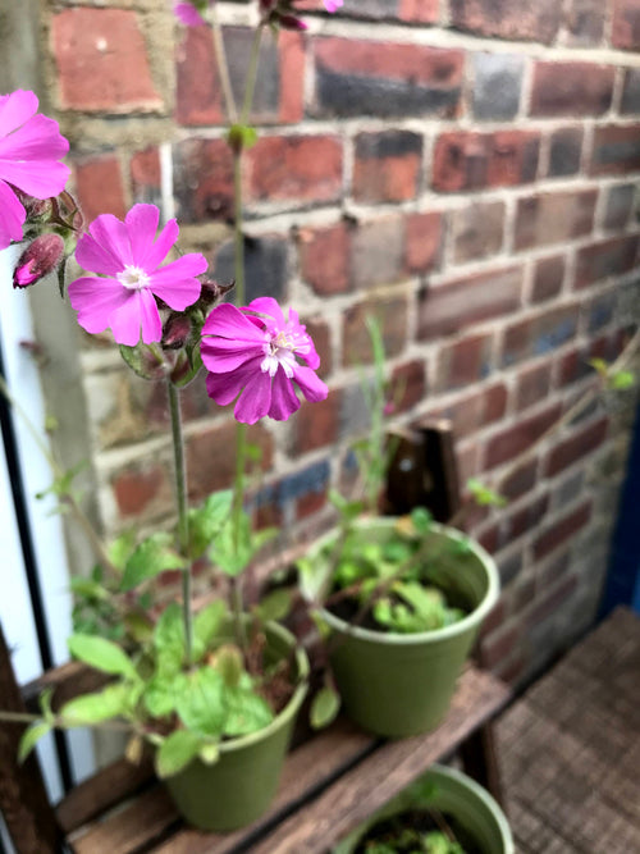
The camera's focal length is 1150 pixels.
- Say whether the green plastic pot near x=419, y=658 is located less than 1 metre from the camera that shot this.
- Yes.
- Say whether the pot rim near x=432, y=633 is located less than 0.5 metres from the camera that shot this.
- No.
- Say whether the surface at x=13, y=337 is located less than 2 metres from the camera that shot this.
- Yes.
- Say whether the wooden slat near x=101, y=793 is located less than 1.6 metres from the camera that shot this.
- Yes.
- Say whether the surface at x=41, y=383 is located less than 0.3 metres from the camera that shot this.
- No.
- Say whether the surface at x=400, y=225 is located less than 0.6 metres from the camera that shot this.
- No.
